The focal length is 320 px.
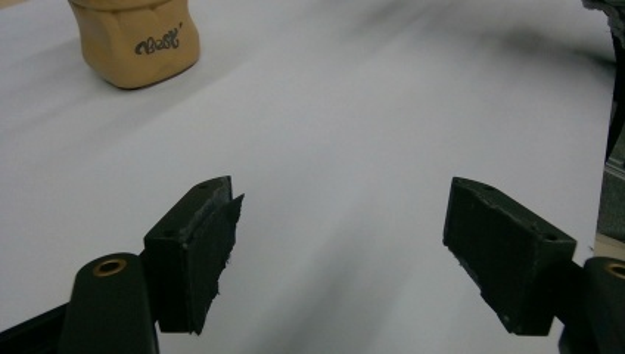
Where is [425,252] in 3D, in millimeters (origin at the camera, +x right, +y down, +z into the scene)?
(66, 44, 188)

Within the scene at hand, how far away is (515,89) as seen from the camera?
11.51 inches

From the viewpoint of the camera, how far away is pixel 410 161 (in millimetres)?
229

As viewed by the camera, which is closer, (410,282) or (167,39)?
(410,282)

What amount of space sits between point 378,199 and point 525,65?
0.239 meters

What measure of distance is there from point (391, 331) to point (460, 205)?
98mm

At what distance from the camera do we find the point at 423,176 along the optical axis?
8.74 inches

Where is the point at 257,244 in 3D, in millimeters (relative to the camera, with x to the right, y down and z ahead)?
(-31, 38, 181)

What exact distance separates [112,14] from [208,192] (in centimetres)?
18.7

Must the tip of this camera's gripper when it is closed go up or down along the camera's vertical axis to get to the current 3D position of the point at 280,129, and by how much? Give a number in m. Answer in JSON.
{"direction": "up", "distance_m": 0.043}

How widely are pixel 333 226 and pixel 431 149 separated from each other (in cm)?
10.1

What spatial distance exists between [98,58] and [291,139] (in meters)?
0.149

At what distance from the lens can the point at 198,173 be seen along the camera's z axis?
20.6 centimetres

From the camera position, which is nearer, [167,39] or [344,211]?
[344,211]

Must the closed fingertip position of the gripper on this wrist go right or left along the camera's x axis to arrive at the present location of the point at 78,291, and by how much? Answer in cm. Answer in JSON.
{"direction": "left", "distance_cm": 5.3}

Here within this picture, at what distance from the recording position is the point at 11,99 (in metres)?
0.228

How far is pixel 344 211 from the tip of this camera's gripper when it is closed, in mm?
88

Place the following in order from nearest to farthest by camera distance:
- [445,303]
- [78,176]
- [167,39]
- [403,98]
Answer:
[445,303]
[78,176]
[167,39]
[403,98]

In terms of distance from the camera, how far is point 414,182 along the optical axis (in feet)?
0.716

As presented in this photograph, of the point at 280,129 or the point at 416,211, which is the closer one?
the point at 416,211

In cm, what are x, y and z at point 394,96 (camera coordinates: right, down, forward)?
(6.9, -6.8, 27.0)

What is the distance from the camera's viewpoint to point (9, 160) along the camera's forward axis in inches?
7.83

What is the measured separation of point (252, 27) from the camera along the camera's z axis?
0.313 metres

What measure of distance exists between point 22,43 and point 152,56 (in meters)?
0.133

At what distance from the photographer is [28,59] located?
0.255 metres

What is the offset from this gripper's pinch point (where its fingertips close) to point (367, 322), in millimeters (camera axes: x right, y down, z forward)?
(18, 66, 48)

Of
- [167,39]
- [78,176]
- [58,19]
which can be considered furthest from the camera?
[58,19]
